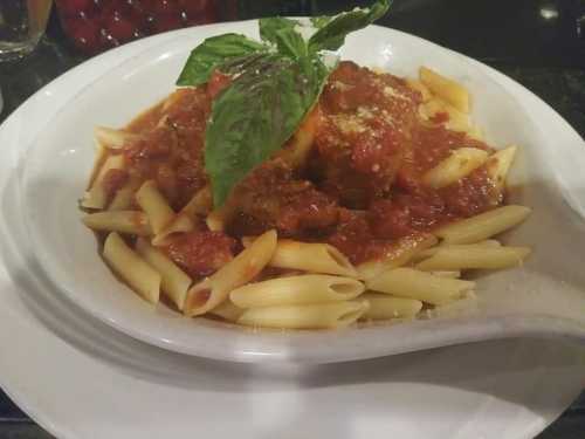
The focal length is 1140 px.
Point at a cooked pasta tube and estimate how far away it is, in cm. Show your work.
Pixel: (296, 290)
Opposite edges: (229, 296), (363, 286)
Size in the image = √((363 − 229)² + (296 − 286)²) = 134 px
Real size ≈ 5.2 cm
Distance = focal length × real size / size in the image = 1140 × 5.2 / 134 = 44.2 cm
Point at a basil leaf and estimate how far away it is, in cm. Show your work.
Pixel: (257, 116)
Opposite edges: (210, 178), (307, 56)
Size in the image = √((307 − 210)² + (178 − 56)²) = 156 px
Real size ≈ 5.8 cm
Distance = focal length × real size / size in the image = 1140 × 5.8 / 156 = 42.4 cm
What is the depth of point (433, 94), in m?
0.55
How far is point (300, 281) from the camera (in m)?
0.45
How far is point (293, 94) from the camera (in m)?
0.44
